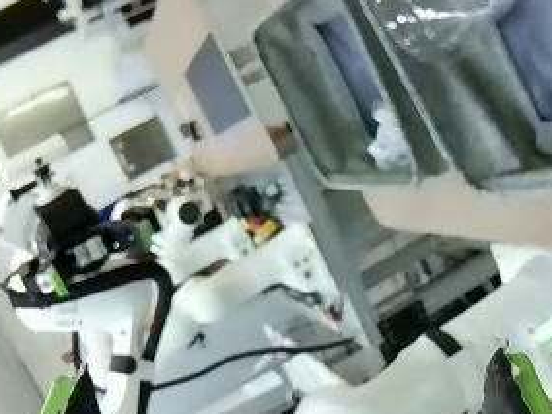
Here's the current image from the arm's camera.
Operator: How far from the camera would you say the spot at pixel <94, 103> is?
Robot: about 19.2 feet
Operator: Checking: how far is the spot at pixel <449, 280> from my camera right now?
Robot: about 6.8 feet
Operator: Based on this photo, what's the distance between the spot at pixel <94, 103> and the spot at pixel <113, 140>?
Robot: about 1.2 feet
